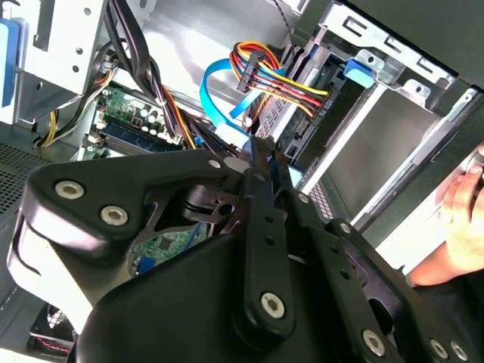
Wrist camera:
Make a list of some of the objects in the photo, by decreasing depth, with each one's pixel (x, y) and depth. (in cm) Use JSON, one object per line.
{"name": "green circuit board", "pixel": [165, 246], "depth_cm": 42.7}
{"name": "multicolored wire bundle", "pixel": [54, 134], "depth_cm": 32.2}
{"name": "green circuit board", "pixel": [120, 106], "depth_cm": 31.9}
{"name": "black cable bundle", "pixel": [212, 141], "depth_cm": 28.5}
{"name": "black cable bundle", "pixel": [145, 72], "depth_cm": 23.6}
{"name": "multicolored wire bundle", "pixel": [265, 79], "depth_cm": 17.3}

